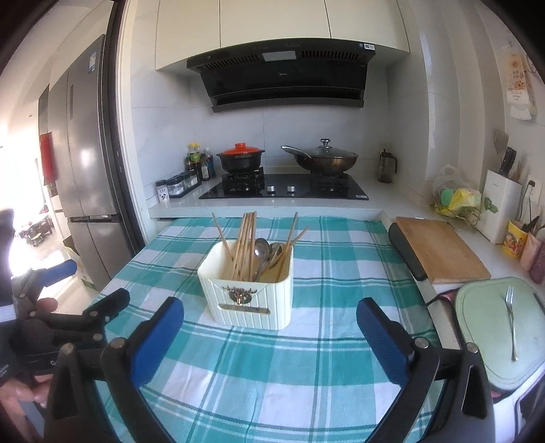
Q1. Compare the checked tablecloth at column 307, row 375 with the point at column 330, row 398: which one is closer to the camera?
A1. the point at column 330, row 398

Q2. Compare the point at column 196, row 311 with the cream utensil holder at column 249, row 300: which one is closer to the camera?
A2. the cream utensil holder at column 249, row 300

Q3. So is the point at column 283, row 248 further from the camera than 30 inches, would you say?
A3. no

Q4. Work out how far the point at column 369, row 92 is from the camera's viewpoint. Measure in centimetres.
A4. Roughly 93.7 centimetres from the viewpoint.

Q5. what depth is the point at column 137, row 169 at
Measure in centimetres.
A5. Estimated at 78.7 centimetres.

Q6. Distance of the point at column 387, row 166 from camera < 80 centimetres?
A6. no

